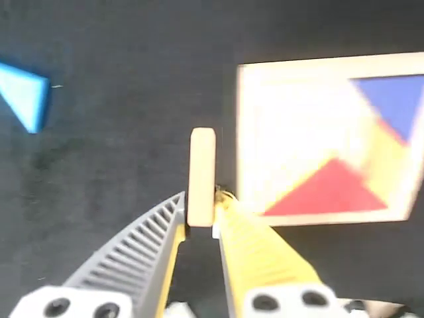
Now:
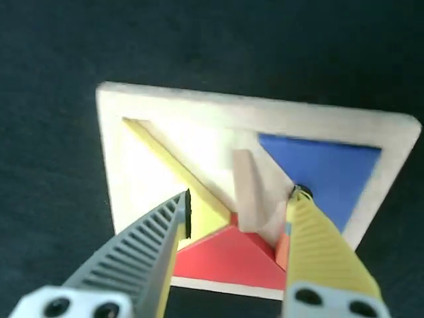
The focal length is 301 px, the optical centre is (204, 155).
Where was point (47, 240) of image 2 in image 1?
hidden
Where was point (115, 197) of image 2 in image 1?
[238, 148]
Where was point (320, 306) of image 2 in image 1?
on the gripper
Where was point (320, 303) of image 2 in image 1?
on the gripper
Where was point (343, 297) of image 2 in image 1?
on the gripper
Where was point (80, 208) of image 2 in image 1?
hidden
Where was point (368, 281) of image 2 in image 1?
on the gripper
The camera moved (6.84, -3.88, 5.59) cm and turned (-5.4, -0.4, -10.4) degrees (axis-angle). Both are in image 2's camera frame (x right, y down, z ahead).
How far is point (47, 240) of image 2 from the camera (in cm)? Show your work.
Match in image 1: hidden, so can't triangulate
Depth by eye: about 17.5 cm
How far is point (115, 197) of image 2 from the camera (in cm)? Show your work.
Match in image 1: (238, 148)
Lens distortion: small
Corrected for the turn = (238, 148) rotated by (5.4, 0.4, 10.4) degrees = (244, 126)
Parallax in x = 244 - 115 = 129 px
Pixels from centre = 244 - 204 = 40 px
Depth = (focal length * move right - pixels from centre * move ahead) / parallax = (301 * 6.84 - 40 * 5.59) / 129 = (2058.84 - 223.6) / 129 = 1835.24 / 129 = 14.2 cm
